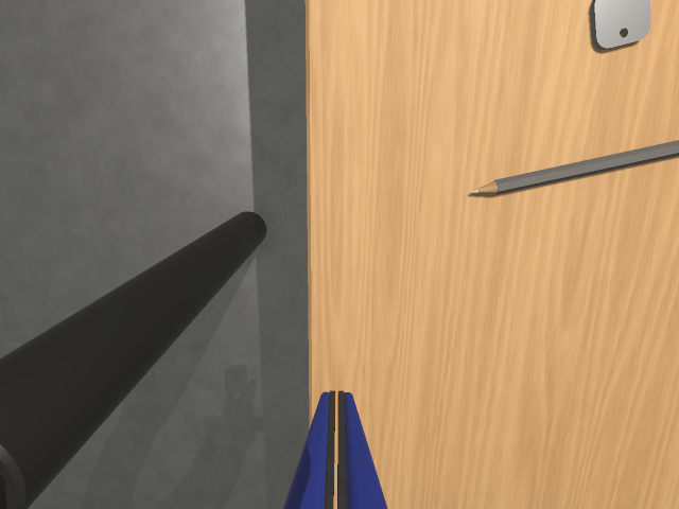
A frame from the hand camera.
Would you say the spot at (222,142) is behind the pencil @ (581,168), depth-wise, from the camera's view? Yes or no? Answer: Yes.
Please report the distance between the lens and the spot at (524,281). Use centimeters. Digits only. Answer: 21.4
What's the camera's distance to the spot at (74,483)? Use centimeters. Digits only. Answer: 117.3
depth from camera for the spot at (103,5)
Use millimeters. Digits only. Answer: 849
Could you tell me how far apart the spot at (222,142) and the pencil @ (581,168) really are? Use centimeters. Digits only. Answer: 85.7
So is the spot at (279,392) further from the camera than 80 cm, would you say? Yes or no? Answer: Yes.
